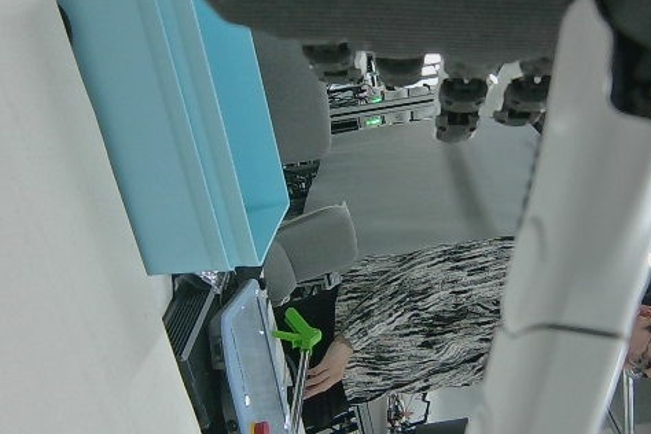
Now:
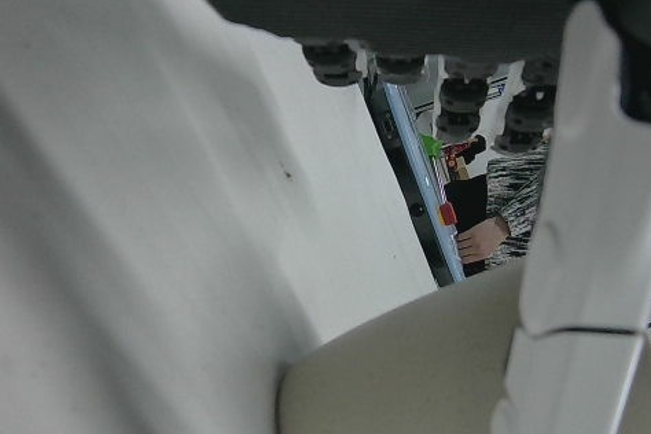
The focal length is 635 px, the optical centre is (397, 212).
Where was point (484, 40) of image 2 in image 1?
on the gripper
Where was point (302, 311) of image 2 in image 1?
out of view
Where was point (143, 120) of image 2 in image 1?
out of view
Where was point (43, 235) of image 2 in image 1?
out of view
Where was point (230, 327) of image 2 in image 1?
out of view
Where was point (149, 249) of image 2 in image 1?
out of view
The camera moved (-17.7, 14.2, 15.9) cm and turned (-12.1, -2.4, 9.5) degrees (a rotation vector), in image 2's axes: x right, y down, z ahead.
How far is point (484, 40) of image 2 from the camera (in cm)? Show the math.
Same point in image 1: it moves with the camera, so can't triangulate
Depth by eye ≈ 9.7 cm
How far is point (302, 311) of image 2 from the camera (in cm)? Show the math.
Same point in image 1: out of view, so can't triangulate
Depth by eye ≈ 24.2 cm
